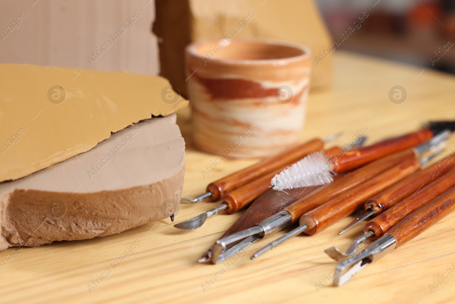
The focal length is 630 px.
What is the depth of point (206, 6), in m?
0.504
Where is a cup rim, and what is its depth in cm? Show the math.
Position in the image: (252, 61)
Edges: (185, 50), (310, 51)
Size in the image = sqrt((310 - 185)**2 + (51 - 50)**2) = 125 px
True size ~ 8.9 cm
Depth = focal length * true size / size in the image = 630 * 8.9 / 125 = 44.9 cm
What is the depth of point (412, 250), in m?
0.336
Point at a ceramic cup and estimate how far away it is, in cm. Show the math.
Position in the image: (247, 95)
Edges: (190, 101), (309, 89)
Size in the image = sqrt((309 - 190)**2 + (101 - 89)**2) = 120 px
True size ~ 8.2 cm
Depth = focal length * true size / size in the image = 630 * 8.2 / 120 = 43.0 cm
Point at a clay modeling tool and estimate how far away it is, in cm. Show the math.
Position in the image: (306, 205)
Edges: (211, 258), (415, 149)
Size in the image = sqrt((415 - 211)**2 + (258 - 149)**2) = 231 px
True size ~ 12.8 cm
Depth = focal length * true size / size in the image = 630 * 12.8 / 231 = 34.9 cm
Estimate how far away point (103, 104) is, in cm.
37.5
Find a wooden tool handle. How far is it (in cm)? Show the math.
Position in the image: (345, 183)
Edges: (289, 212), (412, 150)
Size in the image = sqrt((412 - 289)**2 + (212 - 150)**2) = 138 px
True size ~ 8.1 cm
Depth = focal length * true size / size in the image = 630 * 8.1 / 138 = 37.0 cm
